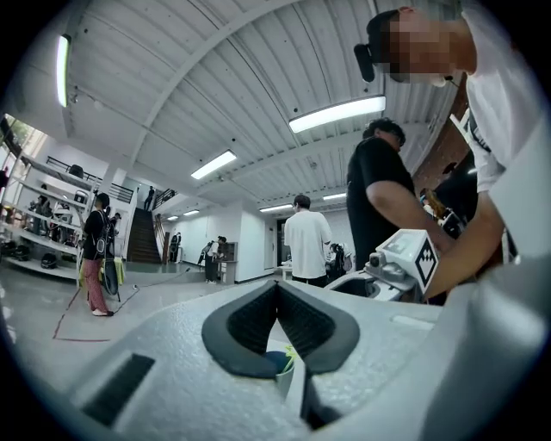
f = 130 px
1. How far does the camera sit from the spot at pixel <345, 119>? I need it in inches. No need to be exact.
65 inches
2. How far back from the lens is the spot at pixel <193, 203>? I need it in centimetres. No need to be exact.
480 centimetres
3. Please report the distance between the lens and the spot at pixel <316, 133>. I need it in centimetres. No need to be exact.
203 centimetres
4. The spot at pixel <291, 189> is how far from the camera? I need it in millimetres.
4096 millimetres
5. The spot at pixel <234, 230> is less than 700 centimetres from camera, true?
yes
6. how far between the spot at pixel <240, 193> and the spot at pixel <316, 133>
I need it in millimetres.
2971 millimetres
